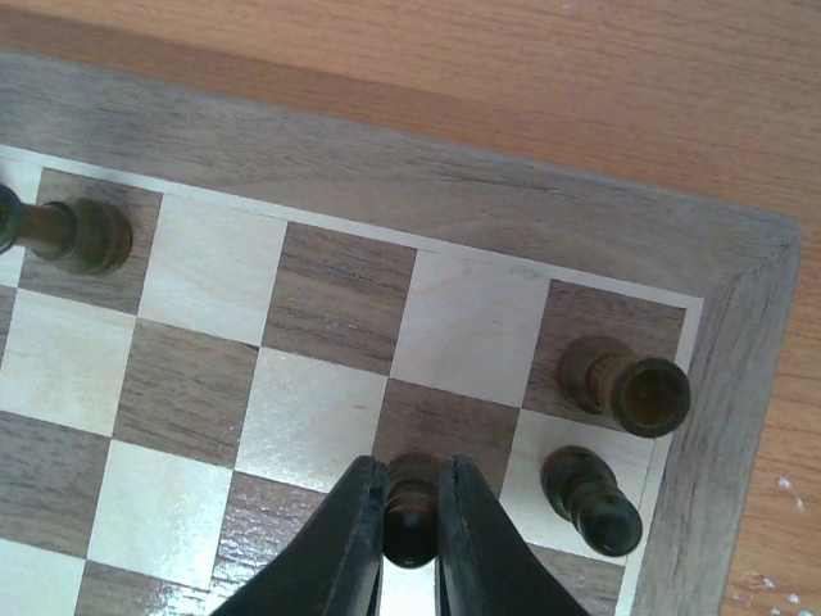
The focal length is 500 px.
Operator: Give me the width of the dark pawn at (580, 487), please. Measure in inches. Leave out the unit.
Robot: 0.5
